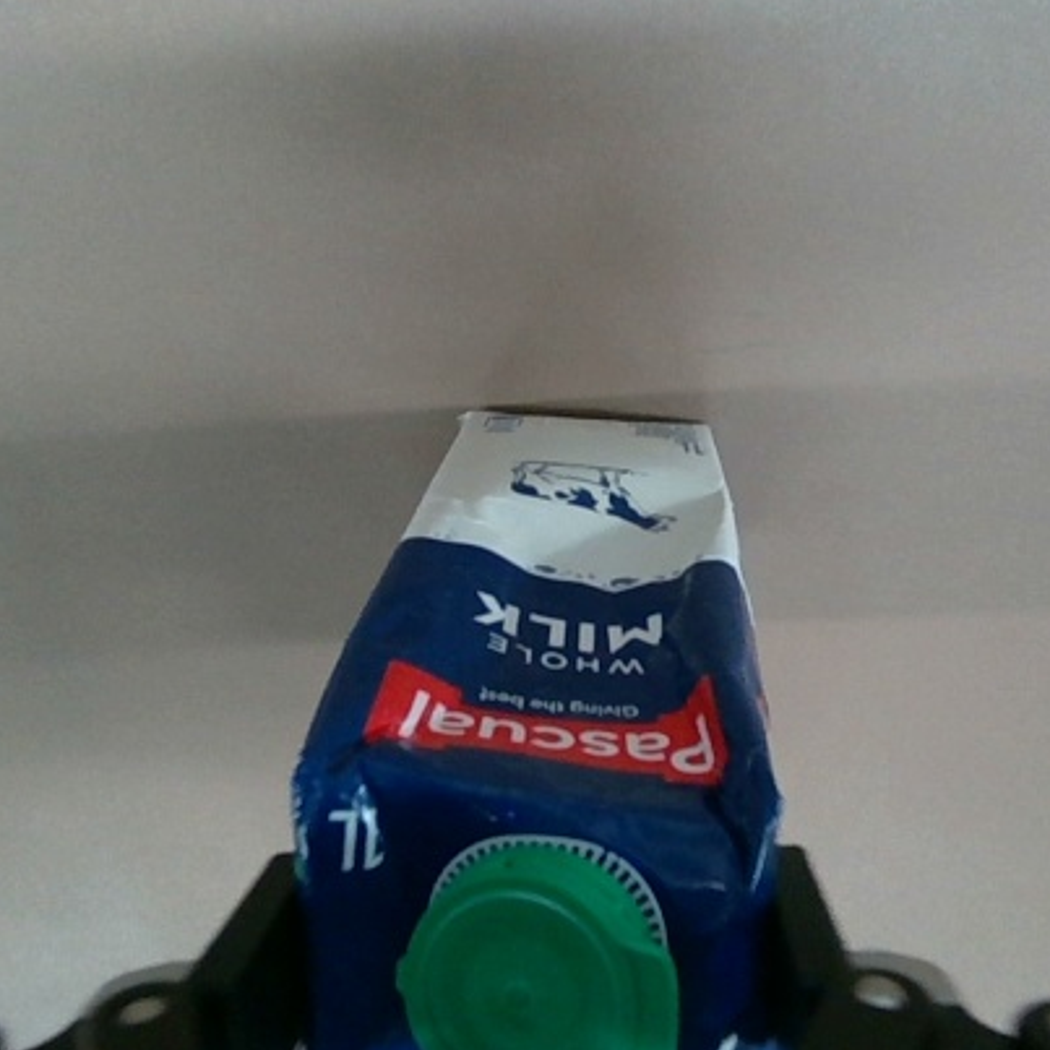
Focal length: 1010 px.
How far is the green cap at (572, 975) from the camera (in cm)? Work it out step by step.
True size ≈ 3.2 cm
Edges: (408, 1007), (667, 958)
Size in the image = √((667 − 408)² + (1007 − 958)²) = 264 px
Distance from the camera = focal length × true size / size in the image = 1010 × 3.2 / 264 = 12.2 cm
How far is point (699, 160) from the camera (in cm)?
26.6
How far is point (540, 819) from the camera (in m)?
0.128
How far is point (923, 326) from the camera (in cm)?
28.5
